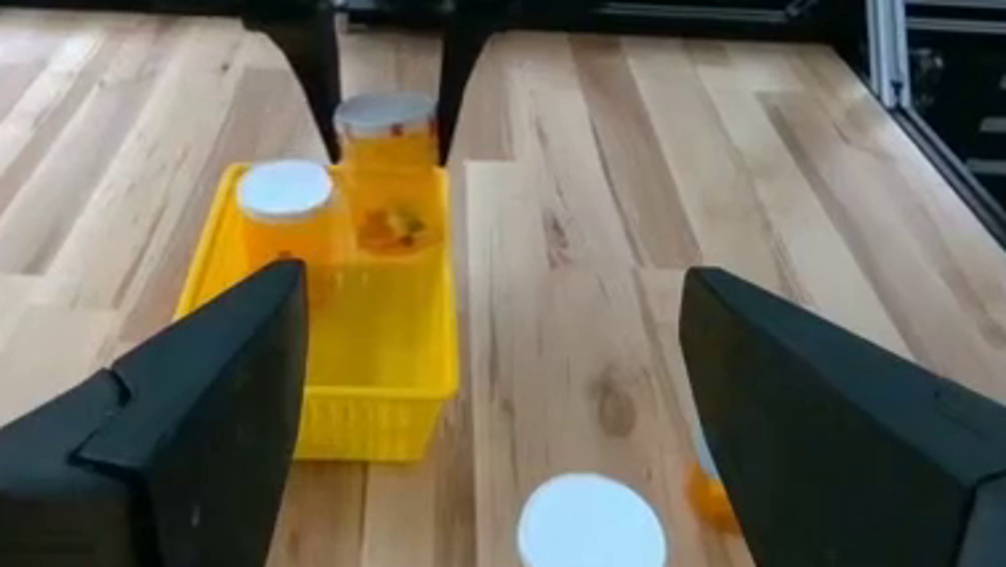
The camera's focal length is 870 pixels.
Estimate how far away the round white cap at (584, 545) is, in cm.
26.6
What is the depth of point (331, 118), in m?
0.390
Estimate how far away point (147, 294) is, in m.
0.442
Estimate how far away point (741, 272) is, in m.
0.476
